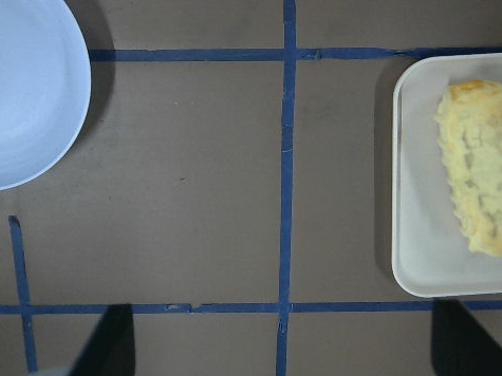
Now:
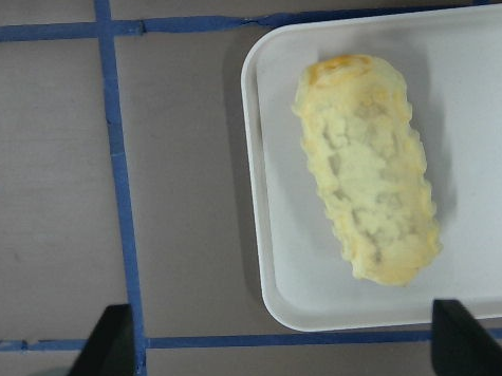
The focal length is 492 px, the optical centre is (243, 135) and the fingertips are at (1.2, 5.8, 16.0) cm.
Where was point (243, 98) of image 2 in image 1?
[393, 110]
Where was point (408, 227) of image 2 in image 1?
out of view
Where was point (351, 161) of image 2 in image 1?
[481, 158]
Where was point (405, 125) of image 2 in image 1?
out of view
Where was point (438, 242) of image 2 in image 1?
out of view
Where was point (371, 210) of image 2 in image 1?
[492, 196]
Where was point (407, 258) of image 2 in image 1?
out of view
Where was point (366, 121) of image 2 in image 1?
[495, 129]
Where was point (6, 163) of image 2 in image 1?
[197, 155]
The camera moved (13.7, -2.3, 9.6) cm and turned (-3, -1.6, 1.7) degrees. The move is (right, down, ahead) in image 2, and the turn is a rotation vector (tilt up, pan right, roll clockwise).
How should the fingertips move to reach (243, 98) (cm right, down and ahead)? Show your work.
Match in image 1: (393, 110)
Lens distortion: small
Corrected for the turn = (393, 110) rotated by (3, 1.6, -1.7) degrees = (408, 79)
Disparity in x = 408 - 243 = 165 px
Pixels from centre = 408 - 243 = 165 px
Depth = (focal length × move right - pixels from centre × move ahead) / disparity = (492 × 13.7 - 165 × 9.6) / 165 = (6740.4 - 1584) / 165 = 5156.4 / 165 = 31.3 cm
Right of the camera = (x - centre x) × depth / focal length = (243 - 243) × 31.3 / 492 = 0.0 cm
Down from the camera = (y - centre y) × depth / focal length = (98 - 135) × 31.3 / 492 = -2.4 cm
From the fingertips = (right, down, depth) - fingertips = (0.0, -2.4, 31.3) - (1.2, 5.8, 16.0) = (-1.2, -8.2, 15.3) cm
Between the fingers? no
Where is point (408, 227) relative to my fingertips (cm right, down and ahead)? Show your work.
Match in image 1: out of view, so can't triangulate
Depth ≈ 29.8 cm
Right of the camera = (x - centre x) × depth / focal length = (408 - 243) × 29.8 / 492 = 10.0 cm
Down from the camera = (y - centre y) × depth / focal length = (227 - 135) × 29.8 / 492 = 5.6 cm
From the fingertips = (right, down, depth) - fingertips = (10.0, 5.6, 29.8) - (1.2, 5.8, 16.0) = (8.8, -0.2, 13.8) cm
Between the fingers? no
